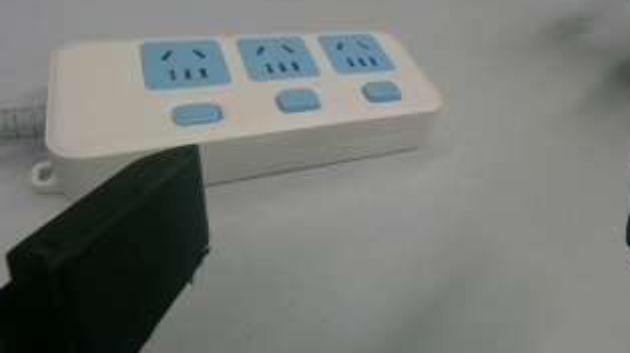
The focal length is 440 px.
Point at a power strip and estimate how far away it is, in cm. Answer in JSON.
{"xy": [287, 103], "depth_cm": 18.6}
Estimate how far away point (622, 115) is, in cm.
30.9
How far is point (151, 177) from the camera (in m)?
0.073
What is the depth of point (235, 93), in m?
0.187
